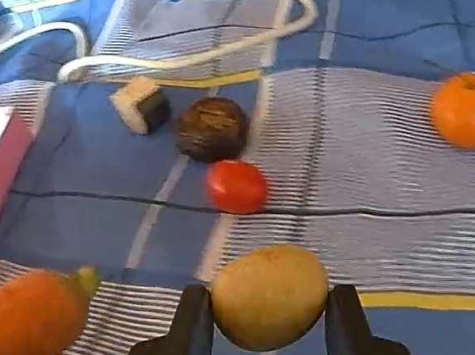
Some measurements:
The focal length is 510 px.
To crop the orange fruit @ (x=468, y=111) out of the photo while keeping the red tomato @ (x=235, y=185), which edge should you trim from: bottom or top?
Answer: top
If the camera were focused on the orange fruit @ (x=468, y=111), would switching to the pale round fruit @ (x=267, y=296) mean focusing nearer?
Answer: yes
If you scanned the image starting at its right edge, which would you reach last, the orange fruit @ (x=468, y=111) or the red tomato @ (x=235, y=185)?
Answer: the red tomato
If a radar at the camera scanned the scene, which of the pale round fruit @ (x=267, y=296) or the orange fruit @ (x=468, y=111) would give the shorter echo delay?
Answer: the pale round fruit
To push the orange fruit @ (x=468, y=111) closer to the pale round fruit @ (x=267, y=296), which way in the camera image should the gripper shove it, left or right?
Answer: left
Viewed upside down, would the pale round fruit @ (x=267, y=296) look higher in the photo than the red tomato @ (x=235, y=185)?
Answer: yes
